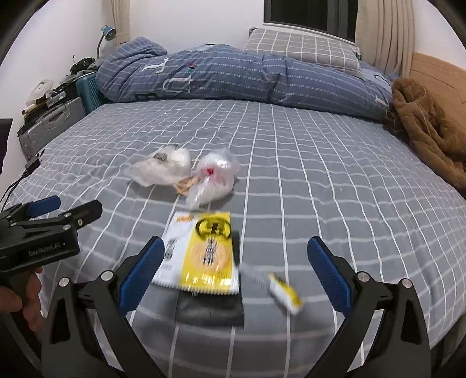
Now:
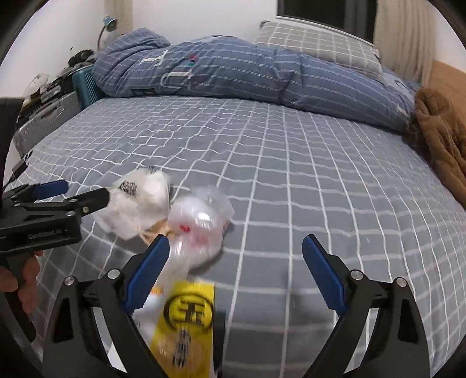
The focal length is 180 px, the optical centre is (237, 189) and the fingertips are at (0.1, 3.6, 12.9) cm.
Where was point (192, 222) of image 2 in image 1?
[215, 165]
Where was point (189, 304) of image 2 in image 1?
[213, 223]
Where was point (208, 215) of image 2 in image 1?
[226, 161]
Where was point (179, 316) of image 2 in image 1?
[207, 230]
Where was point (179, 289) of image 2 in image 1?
[205, 217]
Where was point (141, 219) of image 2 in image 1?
[173, 176]
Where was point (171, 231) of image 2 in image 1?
[197, 180]
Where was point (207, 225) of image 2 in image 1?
[226, 166]
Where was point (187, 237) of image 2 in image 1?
[211, 178]
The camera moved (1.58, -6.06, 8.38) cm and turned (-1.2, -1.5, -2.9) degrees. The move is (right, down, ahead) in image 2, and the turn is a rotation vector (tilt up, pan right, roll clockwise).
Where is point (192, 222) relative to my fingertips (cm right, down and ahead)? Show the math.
Same point in image 1: (215, 165)
Lens distortion: small
With the camera's turn undone = (215, 165) rotated by (1.2, 1.5, 2.9) degrees = (221, 160)
Shift in y = 160 - 222 = -62 px
Pixels from centre = 160 - 189 = -29 px
Depth = (focal length * move down - pixels from centre * move ahead) / shift = (180 * (-6.06) - (-29) * 8.38) / (-62) = (-1090.8 - (-243.02)) / (-62) = -847.78 / (-62) = 13.7 cm
Right of the camera = (x - centre x) * depth / focal length = (192 - 237) * 13.7 / 180 = -3.4 cm
Down from the camera = (y - centre y) * depth / focal length = (222 - 189) * 13.7 / 180 = 2.5 cm
From the fingertips = (right, down, depth) - fingertips = (-3.4, 2.5, 13.7) - (0.1, 3.6, 12.9) = (-3.5, -1.1, 0.8) cm
Between the fingers? maybe
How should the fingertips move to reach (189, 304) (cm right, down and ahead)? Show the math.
Same point in image 1: (213, 223)
Lens distortion: too large to triangulate
Depth ≈ 12.2 cm
Right of the camera ≈ -3.9 cm
Down from the camera ≈ 9.4 cm
From the fingertips = (right, down, depth) - fingertips = (-3.9, 9.4, 12.2) - (0.1, 3.6, 12.9) = (-4.0, 5.8, -0.7) cm
Between the fingers? no
